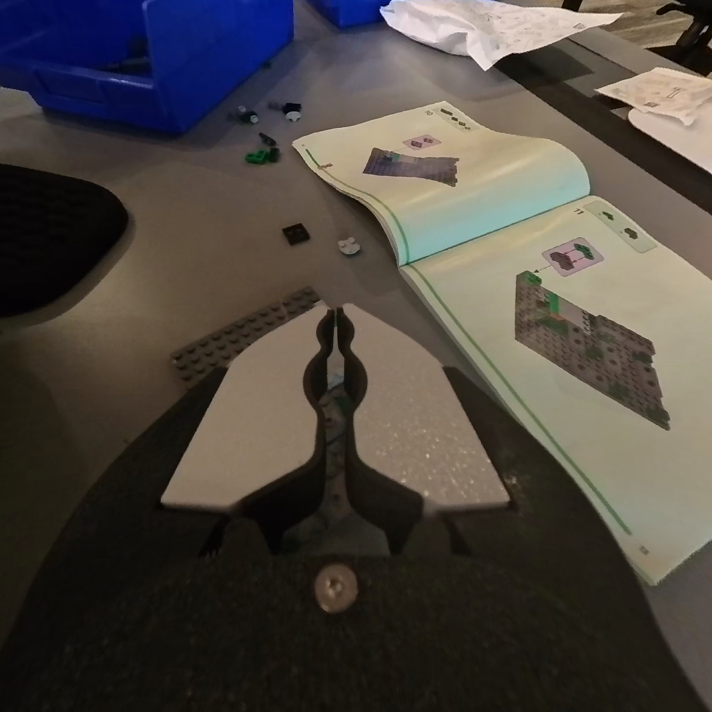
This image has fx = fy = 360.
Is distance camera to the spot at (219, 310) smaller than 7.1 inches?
no
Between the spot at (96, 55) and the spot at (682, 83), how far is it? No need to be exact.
26 inches
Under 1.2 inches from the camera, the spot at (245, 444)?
no
